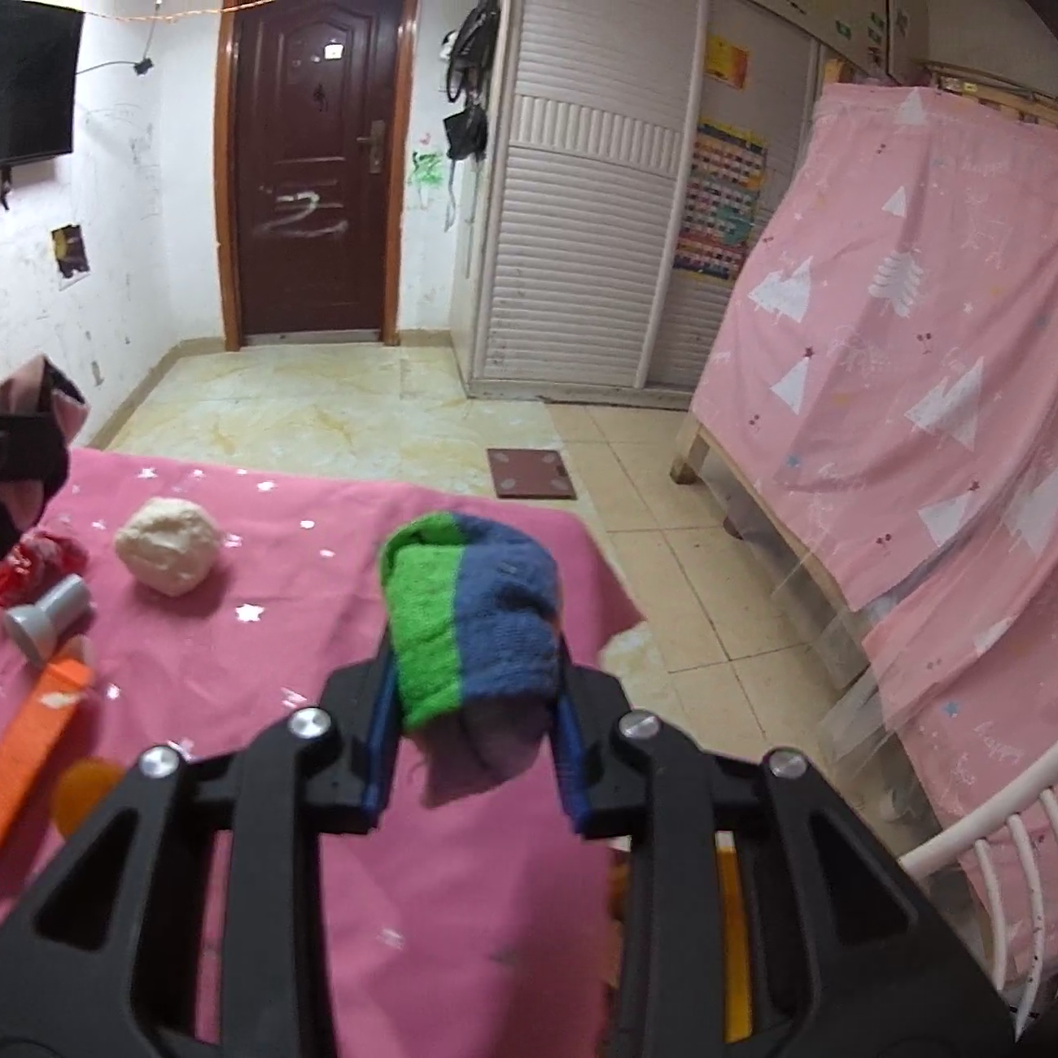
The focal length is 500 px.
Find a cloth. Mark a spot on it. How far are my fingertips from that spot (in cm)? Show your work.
Where the fingertips would meet: at (476, 652), depth ≈ 12.9 cm
Cloth: at (469, 589), depth ≈ 9.3 cm
Ahead = object depth − fingertip depth = 9.3 − 12.9 = -3.6 cm
Right of the fingertips ≈ -0.1 cm
Down from the fingertips ≈ -2.2 cm
Total distance = √(ahead² + right² + down²) = √((-3.6)² + (-0.1)² + (-2.2)²) = 4.2 cm
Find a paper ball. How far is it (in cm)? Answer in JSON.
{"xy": [167, 545], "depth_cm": 20.5}
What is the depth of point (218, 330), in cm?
225.3
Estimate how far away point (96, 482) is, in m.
0.27
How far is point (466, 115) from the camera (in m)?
1.33
